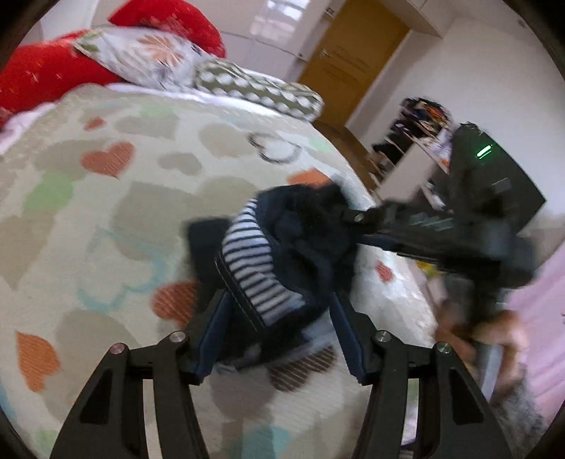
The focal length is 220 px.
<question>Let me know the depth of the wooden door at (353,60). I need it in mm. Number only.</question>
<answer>1971</answer>
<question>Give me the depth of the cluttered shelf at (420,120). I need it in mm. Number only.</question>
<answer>1449</answer>
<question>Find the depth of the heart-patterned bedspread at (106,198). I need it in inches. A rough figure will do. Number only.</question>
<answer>8</answer>
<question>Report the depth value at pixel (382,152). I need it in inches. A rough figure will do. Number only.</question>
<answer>76</answer>
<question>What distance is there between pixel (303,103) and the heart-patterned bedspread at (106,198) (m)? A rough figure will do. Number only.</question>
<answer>0.61</answer>
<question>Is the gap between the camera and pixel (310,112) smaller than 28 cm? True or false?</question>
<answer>false</answer>
